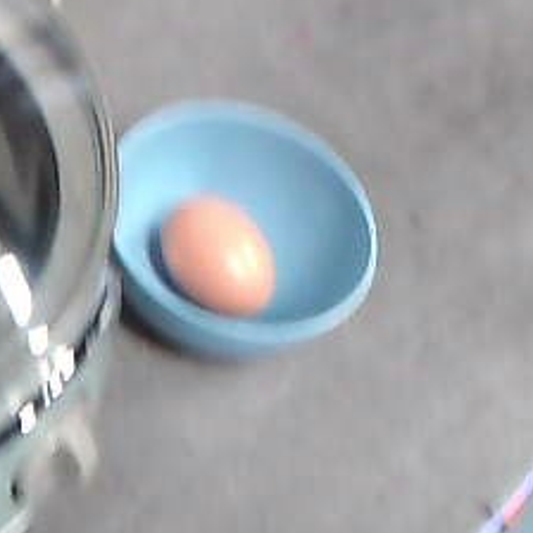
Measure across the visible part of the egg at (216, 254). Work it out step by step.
True span ≈ 5.7 cm
Edge pixels: (173, 211), (266, 304)
Span in pixels = √((266 − 173)² + (304 − 211)²) = 132 px
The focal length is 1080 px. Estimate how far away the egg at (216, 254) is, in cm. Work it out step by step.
Distance = focal length × true span ÷ span in pixels = 1080 × 5.7 ÷ 132 = 46.6 cm
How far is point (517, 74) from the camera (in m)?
0.61
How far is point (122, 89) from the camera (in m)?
0.53
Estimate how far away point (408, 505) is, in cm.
46.7
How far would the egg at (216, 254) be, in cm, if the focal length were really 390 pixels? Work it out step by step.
Distance = focal length × true span ÷ span in pixels = 390 × 5.7 ÷ 132 = 16.8 cm
